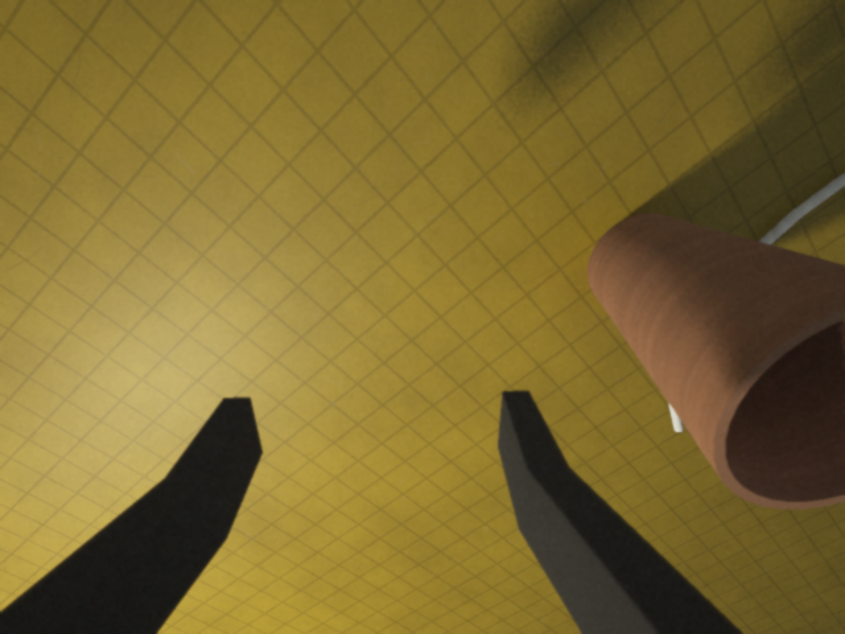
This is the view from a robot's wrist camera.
Q1. For the fingers to point straight at pixel x=708, y=247, how much horizontal and vertical travel is needed (m)? Number only. Count right and up as positive.
A1. 0.105, 0.037

Q2. Using the camera on the wrist, should the hand be nudged up or down to point right at pixel x=659, y=510?
A2. down

Q3. So is the cup at x=722, y=342 left of the fingers, or right of them?
A3. right

Q4. does the gripper need to shift right to line up with pixel x=619, y=493
Return a boolean.
A4. True

